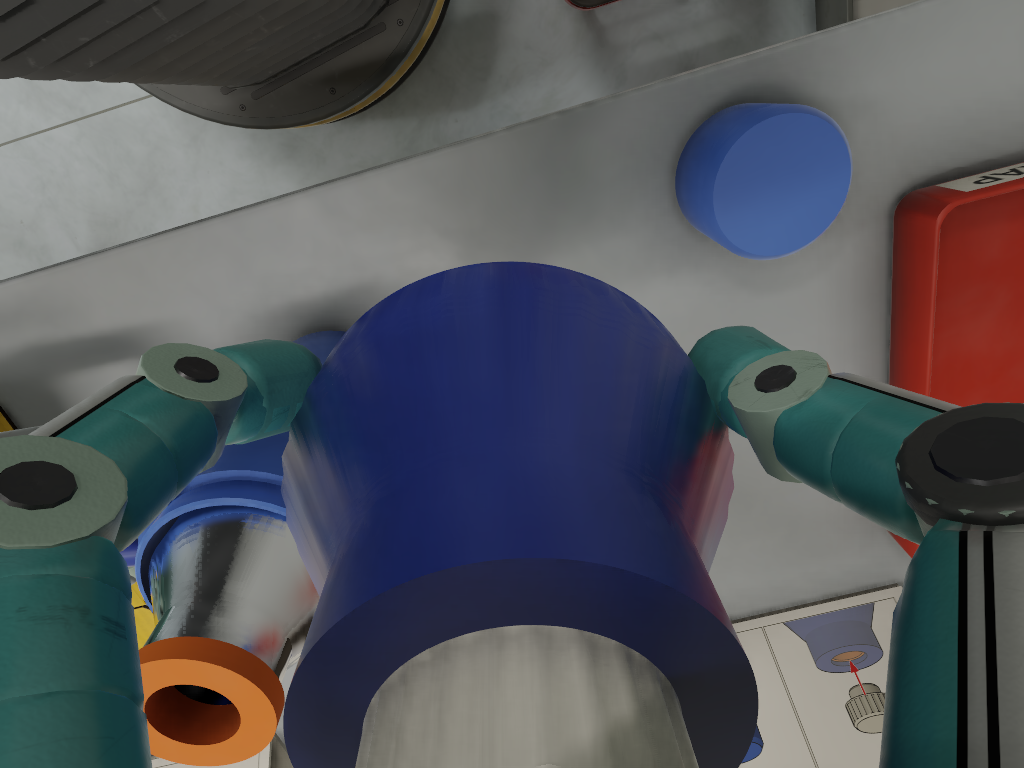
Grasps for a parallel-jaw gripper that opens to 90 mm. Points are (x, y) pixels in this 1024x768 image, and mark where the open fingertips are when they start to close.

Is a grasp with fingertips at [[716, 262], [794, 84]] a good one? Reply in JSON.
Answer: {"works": true}

